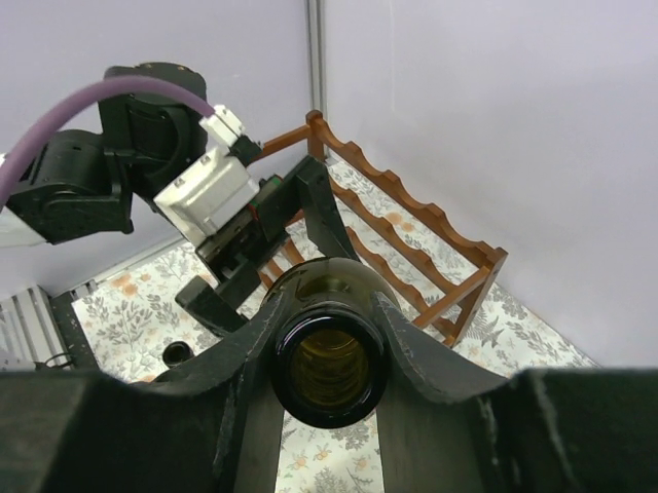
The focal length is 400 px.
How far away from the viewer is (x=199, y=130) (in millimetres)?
286

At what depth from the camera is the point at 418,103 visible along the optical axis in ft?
2.415

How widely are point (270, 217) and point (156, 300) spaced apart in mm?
608

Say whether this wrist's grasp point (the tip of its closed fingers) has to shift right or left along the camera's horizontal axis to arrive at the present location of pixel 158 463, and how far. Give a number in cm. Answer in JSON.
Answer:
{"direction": "left", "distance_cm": 1.9}

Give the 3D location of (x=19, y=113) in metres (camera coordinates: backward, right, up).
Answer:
(-0.626, -0.494, 0.216)

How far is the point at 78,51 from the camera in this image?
0.624 metres

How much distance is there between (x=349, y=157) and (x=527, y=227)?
32.9 cm

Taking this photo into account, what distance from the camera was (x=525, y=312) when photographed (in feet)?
2.562

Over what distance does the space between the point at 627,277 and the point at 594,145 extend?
20.7 cm

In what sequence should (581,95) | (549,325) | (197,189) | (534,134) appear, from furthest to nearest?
(549,325)
(534,134)
(581,95)
(197,189)

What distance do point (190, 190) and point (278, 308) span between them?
0.401 ft

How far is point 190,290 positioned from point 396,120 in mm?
662

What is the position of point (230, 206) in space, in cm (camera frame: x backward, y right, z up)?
(-23.3, -5.9, 2.5)

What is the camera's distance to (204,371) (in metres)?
0.077

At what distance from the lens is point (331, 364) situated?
4.88 inches

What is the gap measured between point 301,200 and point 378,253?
0.578 m

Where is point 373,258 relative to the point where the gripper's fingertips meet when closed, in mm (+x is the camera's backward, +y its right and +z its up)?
(-685, 86, 4)

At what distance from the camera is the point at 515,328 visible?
0.760 metres

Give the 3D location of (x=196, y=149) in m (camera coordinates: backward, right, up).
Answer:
(-0.291, -0.099, 0.074)

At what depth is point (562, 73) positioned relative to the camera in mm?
509

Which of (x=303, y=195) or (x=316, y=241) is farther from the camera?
(x=316, y=241)

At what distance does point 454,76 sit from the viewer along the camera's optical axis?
641mm

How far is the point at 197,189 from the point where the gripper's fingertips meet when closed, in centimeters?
11.3

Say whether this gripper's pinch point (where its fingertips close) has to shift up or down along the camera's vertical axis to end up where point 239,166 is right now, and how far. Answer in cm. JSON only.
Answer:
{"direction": "up", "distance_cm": 6.6}

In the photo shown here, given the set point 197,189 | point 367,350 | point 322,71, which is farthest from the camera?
point 322,71

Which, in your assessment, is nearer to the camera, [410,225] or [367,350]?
[367,350]

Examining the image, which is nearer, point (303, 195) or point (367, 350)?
point (367, 350)
